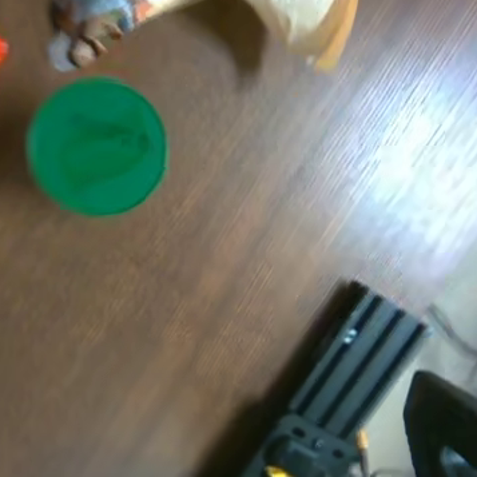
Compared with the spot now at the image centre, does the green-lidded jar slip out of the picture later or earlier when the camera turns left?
Later
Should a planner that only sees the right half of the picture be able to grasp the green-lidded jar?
No
